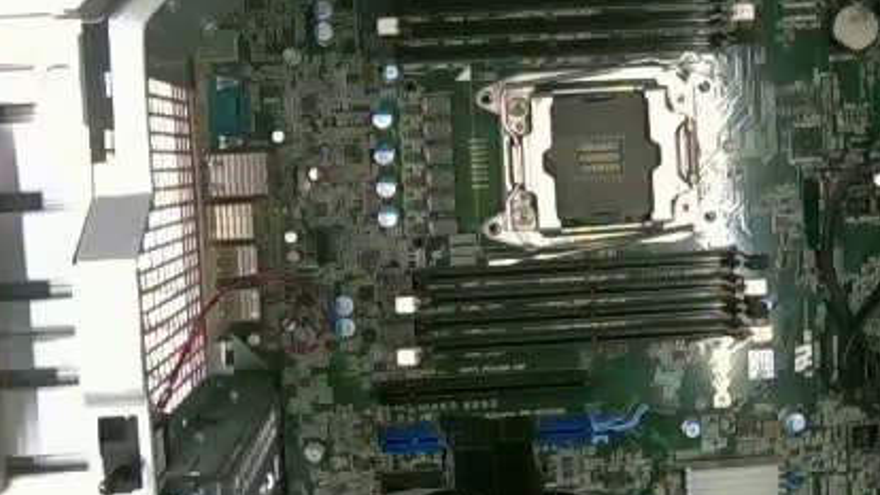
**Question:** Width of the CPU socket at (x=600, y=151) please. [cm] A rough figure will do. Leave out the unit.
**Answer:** 8

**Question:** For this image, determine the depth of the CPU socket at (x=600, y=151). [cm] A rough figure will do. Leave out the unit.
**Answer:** 36

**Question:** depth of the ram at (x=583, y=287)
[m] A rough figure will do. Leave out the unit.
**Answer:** 0.36

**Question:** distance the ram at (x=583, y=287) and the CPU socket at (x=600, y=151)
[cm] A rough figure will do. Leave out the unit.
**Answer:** 6

